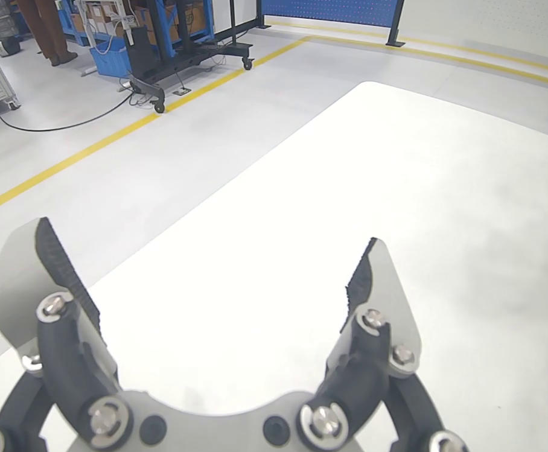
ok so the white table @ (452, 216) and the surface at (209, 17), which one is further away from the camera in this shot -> Probably the surface at (209, 17).
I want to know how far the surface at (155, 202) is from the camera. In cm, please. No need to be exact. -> Roughly 133 centimetres.
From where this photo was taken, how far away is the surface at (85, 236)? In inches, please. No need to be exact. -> The surface at (85, 236) sits about 46 inches away.
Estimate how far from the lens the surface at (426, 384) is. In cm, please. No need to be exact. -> Estimated at 31 centimetres.
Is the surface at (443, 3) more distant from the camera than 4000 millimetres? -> no
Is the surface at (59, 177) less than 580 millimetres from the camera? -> no
